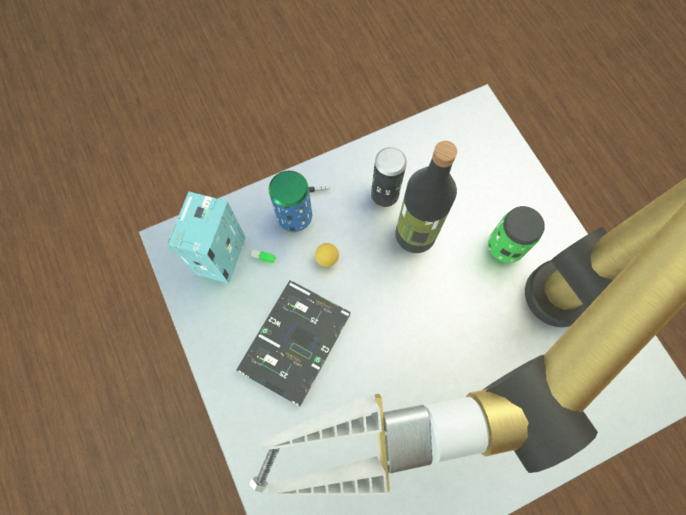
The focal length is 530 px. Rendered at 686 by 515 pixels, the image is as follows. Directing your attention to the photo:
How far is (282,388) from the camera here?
2.841ft

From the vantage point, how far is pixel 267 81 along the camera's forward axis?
2.002 m

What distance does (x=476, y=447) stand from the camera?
551 mm

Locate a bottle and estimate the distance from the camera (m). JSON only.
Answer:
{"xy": [427, 201], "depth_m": 0.767}

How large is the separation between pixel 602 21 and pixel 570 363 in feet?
6.612

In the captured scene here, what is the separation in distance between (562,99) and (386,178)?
1411mm

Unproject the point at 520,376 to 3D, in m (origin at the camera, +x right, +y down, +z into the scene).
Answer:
(0.190, 0.127, 0.562)

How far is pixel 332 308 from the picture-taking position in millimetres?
908

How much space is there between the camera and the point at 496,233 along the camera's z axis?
90.6 centimetres

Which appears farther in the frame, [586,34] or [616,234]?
[586,34]

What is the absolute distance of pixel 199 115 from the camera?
1.955 m

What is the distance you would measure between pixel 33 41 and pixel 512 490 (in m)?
2.275

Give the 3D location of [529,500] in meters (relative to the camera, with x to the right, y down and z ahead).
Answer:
(0.293, 0.382, 0.827)

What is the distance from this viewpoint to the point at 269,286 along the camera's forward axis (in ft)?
3.079

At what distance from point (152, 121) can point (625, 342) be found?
1821 mm

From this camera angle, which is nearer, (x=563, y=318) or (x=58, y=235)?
(x=563, y=318)

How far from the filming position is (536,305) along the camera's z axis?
0.894 meters
